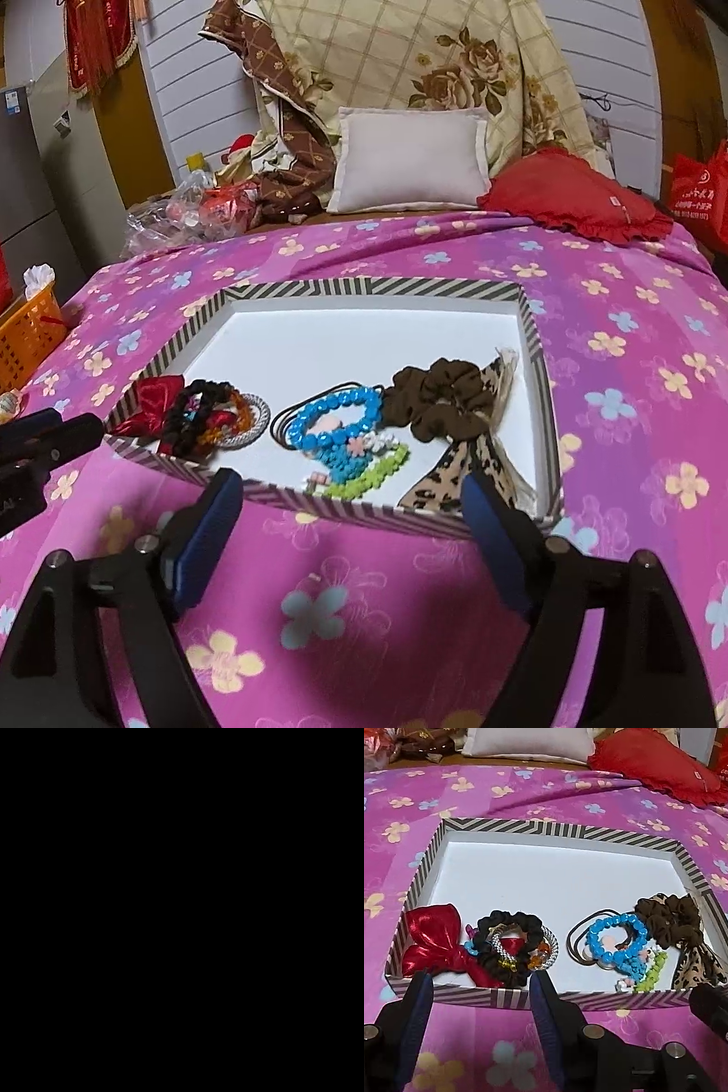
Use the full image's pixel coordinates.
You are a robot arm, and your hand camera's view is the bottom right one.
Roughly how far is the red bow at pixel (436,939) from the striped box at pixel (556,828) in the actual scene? It comes to 20.9 cm.
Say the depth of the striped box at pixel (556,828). I'd estimate 34.6 cm.
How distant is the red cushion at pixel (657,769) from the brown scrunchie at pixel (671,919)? ~53.8 cm
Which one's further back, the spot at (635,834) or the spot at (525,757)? I think the spot at (525,757).
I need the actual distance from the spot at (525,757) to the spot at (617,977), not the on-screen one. It comes to 71.6 cm.
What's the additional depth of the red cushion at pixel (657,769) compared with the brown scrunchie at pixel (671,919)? Approximately 35.9 cm.
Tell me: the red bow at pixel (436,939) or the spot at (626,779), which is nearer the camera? The red bow at pixel (436,939), by the look of it.
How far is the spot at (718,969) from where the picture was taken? Roughly 23.2 cm.
